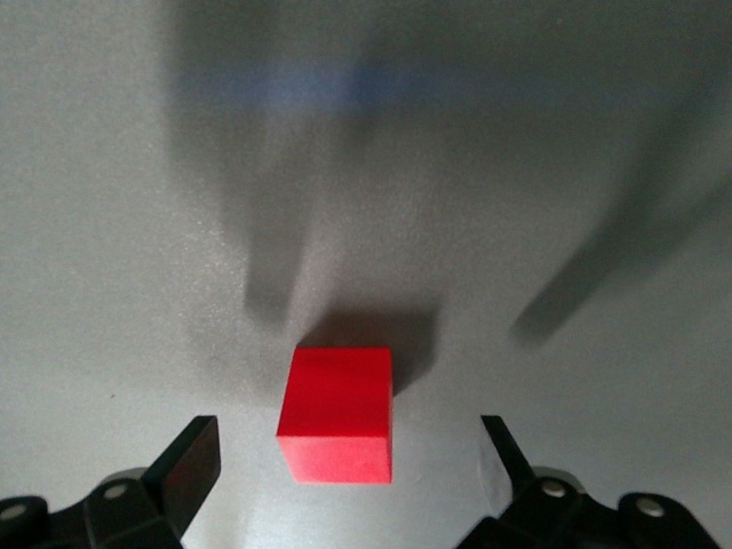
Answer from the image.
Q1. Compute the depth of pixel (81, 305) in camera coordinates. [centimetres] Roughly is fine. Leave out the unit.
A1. 16

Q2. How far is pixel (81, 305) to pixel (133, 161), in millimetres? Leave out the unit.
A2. 72

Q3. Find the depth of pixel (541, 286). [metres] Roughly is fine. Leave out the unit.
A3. 0.14

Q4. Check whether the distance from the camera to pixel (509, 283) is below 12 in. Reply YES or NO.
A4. YES

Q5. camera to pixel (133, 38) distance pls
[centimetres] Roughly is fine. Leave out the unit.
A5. 10

